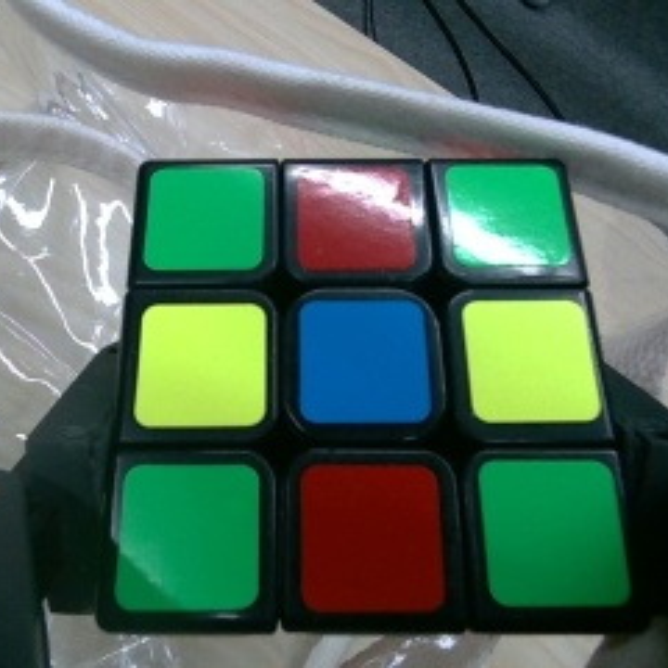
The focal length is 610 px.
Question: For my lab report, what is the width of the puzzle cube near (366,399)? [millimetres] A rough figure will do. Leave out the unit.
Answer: 55

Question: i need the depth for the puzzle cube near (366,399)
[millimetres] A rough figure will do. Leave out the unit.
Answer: 67

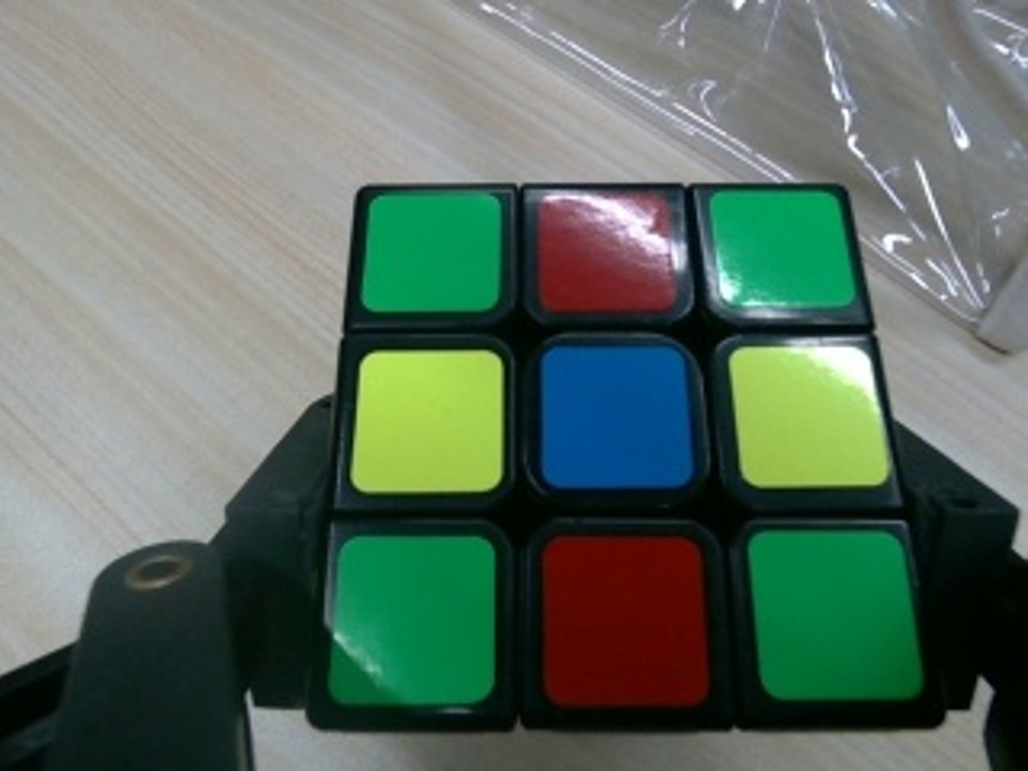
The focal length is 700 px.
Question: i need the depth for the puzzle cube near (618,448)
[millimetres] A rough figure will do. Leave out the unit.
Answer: 66

